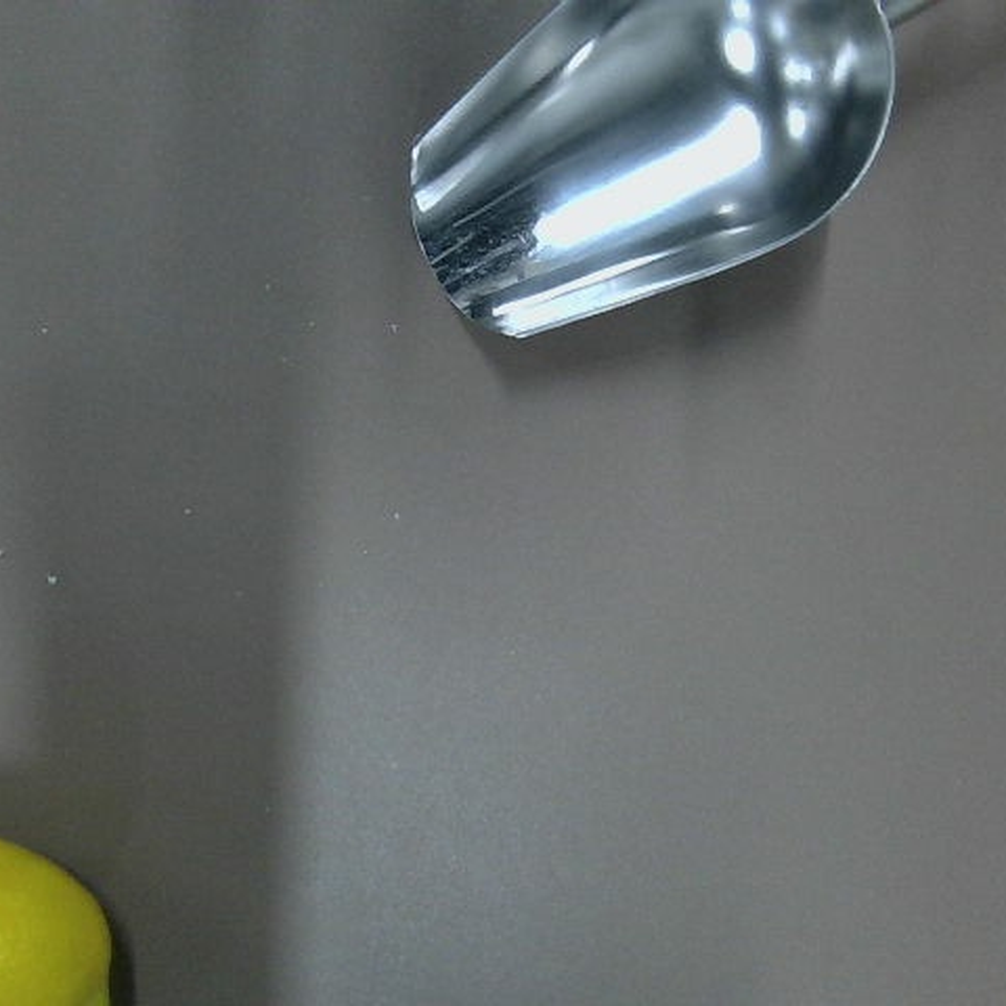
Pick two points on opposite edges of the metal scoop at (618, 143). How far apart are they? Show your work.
Physical size ≈ 14.8 cm
Edges: (414, 212), (891, 53)
Apparent size = √((891 - 414)² + (212 - 53)²) = 503 px
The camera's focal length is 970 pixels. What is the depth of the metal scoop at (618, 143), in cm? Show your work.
Distance from the camera = focal length × physical size / apparent size = 970 × 14.8 / 503 = 28.5 cm
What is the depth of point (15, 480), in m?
0.327
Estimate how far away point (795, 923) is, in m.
0.348
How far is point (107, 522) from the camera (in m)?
0.329
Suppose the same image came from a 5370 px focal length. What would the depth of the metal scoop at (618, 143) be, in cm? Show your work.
Distance from the camera = focal length × physical size / apparent size = 5370 × 14.8 / 503 = 158.0 cm
